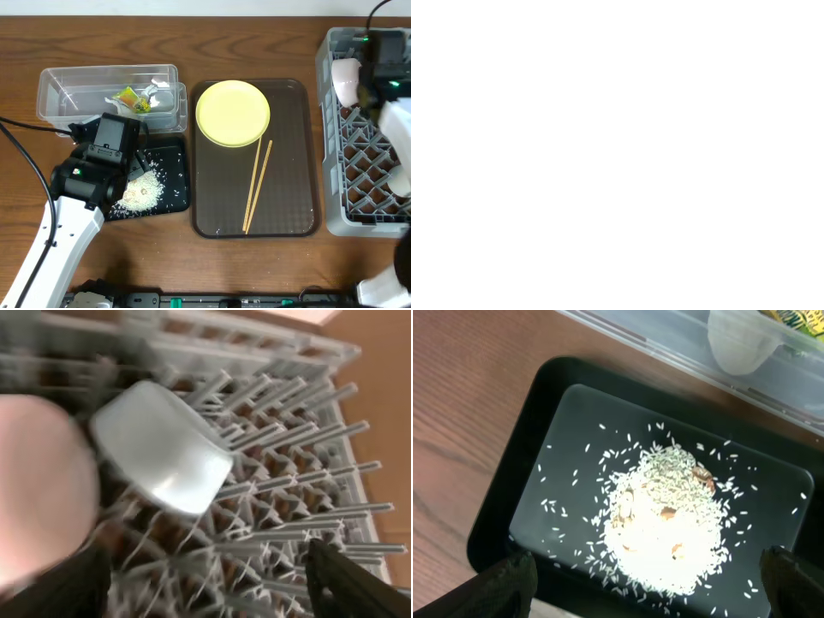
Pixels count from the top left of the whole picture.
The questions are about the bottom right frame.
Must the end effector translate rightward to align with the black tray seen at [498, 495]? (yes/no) No.
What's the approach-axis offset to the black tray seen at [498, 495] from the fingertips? 4.7 inches.
